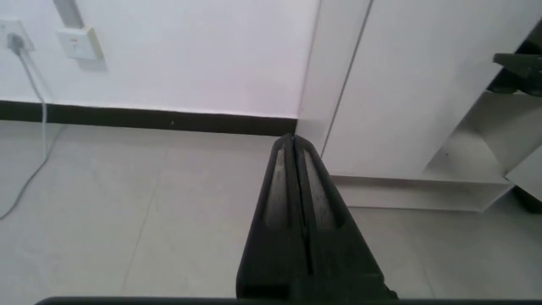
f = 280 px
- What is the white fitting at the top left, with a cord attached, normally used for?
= Supplying electrical power
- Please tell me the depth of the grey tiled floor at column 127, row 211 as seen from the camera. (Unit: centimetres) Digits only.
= 59.0
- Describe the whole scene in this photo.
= A black gripper points out over a pale tiled floor towards a white wall with a dark strip along its base. A cable hangs from a wall socket on the left. White furniture with an open shelf space stands on the right.
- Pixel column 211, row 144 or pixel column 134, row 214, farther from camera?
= pixel column 211, row 144
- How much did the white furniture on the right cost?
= The photo can't show what the furniture cost.
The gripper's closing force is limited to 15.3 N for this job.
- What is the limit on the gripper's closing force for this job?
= The closing force is limited to 15.3 N.
